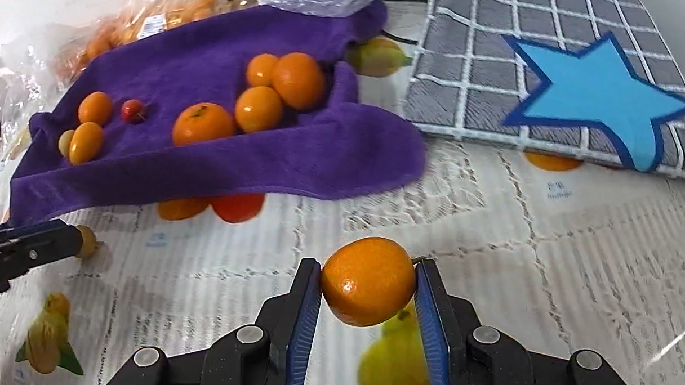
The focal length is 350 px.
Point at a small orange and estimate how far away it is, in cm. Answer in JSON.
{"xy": [368, 281], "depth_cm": 10.6}
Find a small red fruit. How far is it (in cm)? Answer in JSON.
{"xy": [134, 108], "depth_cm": 25.4}
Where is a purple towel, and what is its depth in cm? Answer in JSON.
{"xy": [343, 150], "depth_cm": 18.0}
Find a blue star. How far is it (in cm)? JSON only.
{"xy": [594, 88], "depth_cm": 20.4}
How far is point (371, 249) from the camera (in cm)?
11.3
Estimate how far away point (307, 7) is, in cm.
28.8
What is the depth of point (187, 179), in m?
0.197
